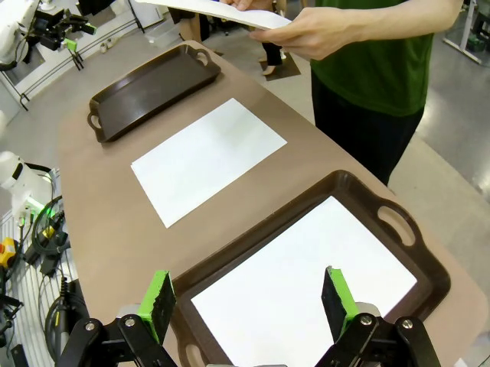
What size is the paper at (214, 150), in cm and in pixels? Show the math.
True size ~ 29.8 cm
Endpoints: (148, 196), (259, 119)
Size in the image = sqrt((259 - 148)**2 + (196 - 119)**2) = 135 px
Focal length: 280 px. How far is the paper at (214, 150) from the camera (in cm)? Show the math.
Distance from the camera = focal length * true size / size in the image = 280 * 29.8 / 135 = 61.8 cm
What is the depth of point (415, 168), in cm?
144.3
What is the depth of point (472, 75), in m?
1.788
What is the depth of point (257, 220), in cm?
47.8
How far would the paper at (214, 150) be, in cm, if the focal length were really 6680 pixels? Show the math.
Distance from the camera = focal length * true size / size in the image = 6680 * 29.8 / 135 = 1474.5 cm
